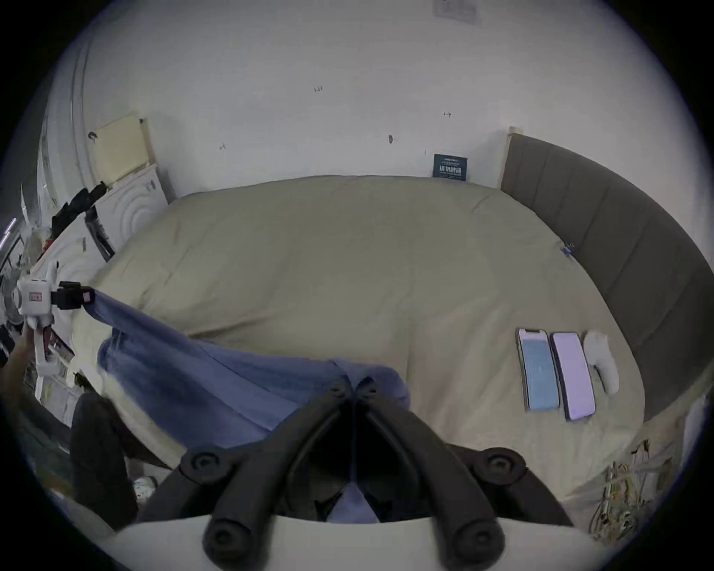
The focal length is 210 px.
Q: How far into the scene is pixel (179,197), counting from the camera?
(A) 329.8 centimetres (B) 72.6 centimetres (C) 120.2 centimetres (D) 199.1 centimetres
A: C
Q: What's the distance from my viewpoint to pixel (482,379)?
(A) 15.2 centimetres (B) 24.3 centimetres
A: B
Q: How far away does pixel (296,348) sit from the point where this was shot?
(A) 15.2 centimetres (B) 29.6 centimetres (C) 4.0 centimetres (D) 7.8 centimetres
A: B
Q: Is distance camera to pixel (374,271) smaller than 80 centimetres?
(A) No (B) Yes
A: B
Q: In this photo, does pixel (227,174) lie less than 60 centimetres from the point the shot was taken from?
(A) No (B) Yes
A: A
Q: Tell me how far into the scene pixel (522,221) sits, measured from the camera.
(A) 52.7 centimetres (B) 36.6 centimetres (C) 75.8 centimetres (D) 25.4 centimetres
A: A
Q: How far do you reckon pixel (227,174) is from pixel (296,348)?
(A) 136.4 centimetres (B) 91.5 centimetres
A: A
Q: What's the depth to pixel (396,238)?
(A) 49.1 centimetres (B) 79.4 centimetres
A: A
